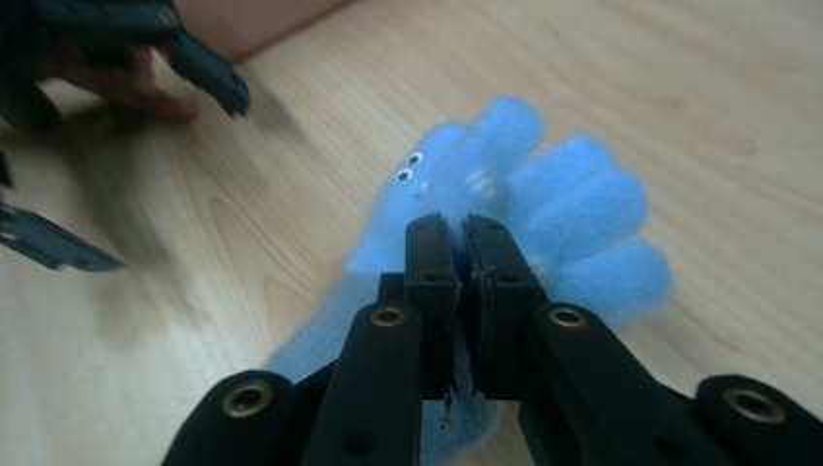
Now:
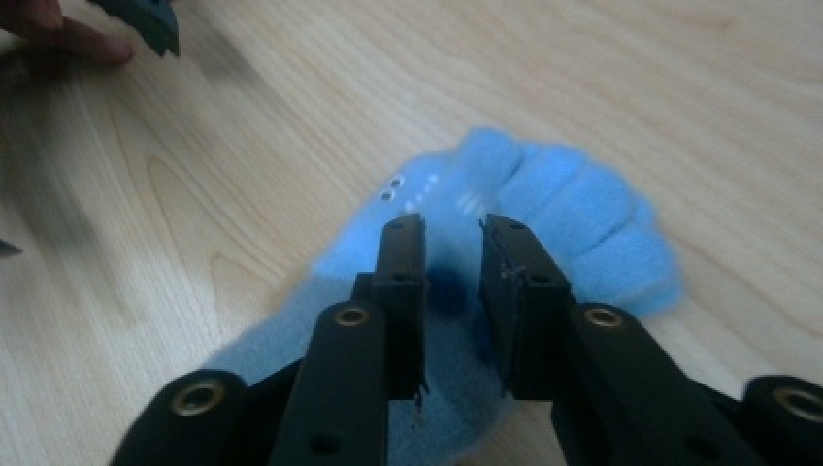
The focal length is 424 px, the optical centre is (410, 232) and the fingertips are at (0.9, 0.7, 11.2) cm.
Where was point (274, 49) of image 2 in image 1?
[314, 112]
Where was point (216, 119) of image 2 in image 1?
[266, 168]
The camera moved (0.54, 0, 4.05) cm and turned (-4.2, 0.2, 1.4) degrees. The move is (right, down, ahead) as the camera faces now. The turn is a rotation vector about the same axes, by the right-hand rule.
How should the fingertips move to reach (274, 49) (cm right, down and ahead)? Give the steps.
Match in image 1: (314, 112)
Lens distortion: small
With the camera's turn undone = (314, 112) rotated by (4.2, -0.2, -1.4) degrees = (307, 80)
Disparity in x = 307 - 274 = 33 px
Pixels from centre = 307 - 410 = -103 px
Depth = (focal length × move right - pixels from centre × move ahead) / disparity = (424 × 0.54 - (-103) × 4.05) / 33 = (228.96 - (-417.15)) / 33 = 646.11 / 33 = 19.6 cm
Right of the camera = (x - centre x) × depth / focal length = (274 - 410) × 19.6 / 424 = -6.3 cm
Down from the camera = (y - centre y) × depth / focal length = (49 - 232) × 19.6 / 424 = -8.5 cm
From the fingertips = (right, down, depth) - fingertips = (-6.3, -8.5, 19.6) - (0.9, 0.7, 11.2) = (-7.2, -9.2, 8.4) cm
If I closed now, would that point be between the fingertips? no
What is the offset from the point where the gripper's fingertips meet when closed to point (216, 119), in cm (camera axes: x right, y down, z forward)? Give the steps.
Match in image 1: (266, 168)
Lens distortion: small
With the camera's turn undone = (266, 168) rotated by (4.2, -0.2, -1.4) degrees = (260, 139)
Disparity in x = 260 - 216 = 44 px
Pixels from centre = 260 - 410 = -150 px
Depth = (focal length × move right - pixels from centre × move ahead) / disparity = (424 × 0.54 - (-150) × 4.05) / 44 = (228.96 - (-607.5)) / 44 = 836.46 / 44 = 19.0 cm
Right of the camera = (x - centre x) × depth / focal length = (216 - 410) × 19.0 / 424 = -8.7 cm
Down from the camera = (y - centre y) × depth / focal length = (119 - 232) × 19.0 / 424 = -5.1 cm
From the fingertips = (right, down, depth) - fingertips = (-8.7, -5.1, 19.0) - (0.9, 0.7, 11.2) = (-9.6, -5.8, 7.8) cm
If I closed now, would that point be between the fingertips? no
